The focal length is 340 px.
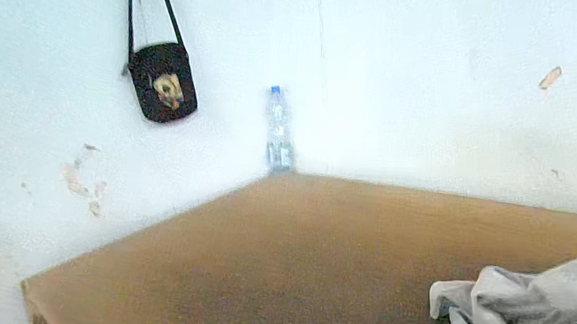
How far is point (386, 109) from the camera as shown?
1.247m

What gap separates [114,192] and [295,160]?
2.083 feet

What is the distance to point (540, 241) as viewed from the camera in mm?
844

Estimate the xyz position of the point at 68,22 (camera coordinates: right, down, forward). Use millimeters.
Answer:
(-467, -297, 732)

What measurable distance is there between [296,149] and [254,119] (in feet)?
0.659

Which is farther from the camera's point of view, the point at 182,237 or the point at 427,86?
the point at 427,86

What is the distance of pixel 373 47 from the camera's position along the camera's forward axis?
3.875 feet

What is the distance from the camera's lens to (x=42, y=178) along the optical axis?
829 millimetres

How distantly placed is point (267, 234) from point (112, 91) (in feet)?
1.976

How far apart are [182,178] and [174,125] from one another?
188 millimetres

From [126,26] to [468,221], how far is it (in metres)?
1.057

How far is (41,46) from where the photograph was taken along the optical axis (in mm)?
696

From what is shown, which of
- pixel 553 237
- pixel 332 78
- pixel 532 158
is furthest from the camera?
pixel 332 78

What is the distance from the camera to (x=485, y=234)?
0.917 m

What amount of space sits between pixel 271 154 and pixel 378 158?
0.404 metres

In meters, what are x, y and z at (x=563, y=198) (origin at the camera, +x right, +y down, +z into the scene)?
(0.734, 0.098, 0.919)

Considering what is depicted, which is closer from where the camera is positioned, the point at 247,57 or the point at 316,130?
the point at 247,57

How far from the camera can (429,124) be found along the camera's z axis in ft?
3.836

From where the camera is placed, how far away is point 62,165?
86.5cm

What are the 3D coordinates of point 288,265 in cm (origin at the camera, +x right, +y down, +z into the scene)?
(-0.1, 32.5, 108.4)

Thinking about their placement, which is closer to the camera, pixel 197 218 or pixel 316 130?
pixel 197 218

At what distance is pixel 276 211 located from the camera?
3.570 ft

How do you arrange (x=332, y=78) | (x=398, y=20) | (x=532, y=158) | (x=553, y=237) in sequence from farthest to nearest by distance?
1. (x=332, y=78)
2. (x=398, y=20)
3. (x=532, y=158)
4. (x=553, y=237)
